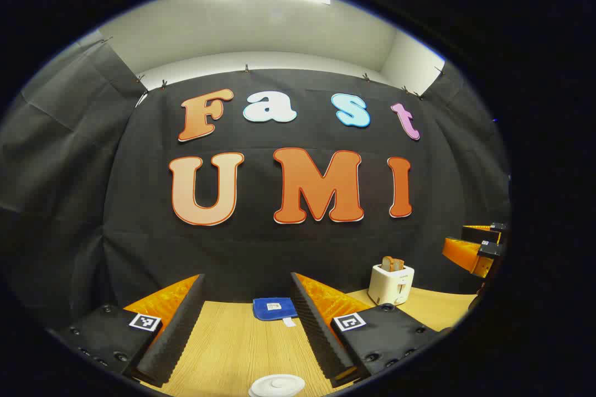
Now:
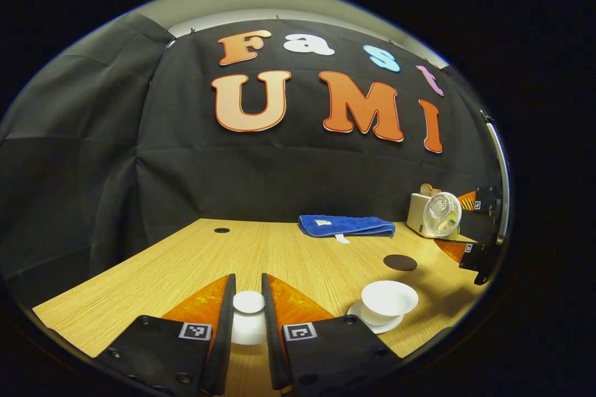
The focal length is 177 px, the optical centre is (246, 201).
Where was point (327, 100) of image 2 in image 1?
[280, 188]
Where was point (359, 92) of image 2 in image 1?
[316, 170]
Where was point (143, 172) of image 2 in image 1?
[110, 250]
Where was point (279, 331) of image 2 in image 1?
on the gripper
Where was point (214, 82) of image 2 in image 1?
[171, 164]
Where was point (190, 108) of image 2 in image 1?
[150, 192]
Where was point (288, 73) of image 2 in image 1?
[241, 156]
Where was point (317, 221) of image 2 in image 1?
[268, 306]
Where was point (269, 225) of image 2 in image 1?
[223, 308]
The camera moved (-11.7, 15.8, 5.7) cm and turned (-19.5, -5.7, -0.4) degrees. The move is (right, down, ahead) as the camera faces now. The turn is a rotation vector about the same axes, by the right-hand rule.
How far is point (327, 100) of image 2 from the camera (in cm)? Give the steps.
Match in image 1: (280, 188)
Lens distortion: too large to triangulate
Depth ≈ 52.4 cm
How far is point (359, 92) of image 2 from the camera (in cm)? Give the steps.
Match in image 1: (316, 170)
Lens distortion: too large to triangulate
Depth ≈ 46.0 cm
